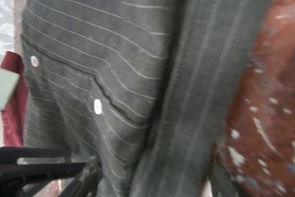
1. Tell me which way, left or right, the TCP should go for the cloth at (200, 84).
Right
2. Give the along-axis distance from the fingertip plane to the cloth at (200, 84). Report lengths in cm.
1.6 centimeters
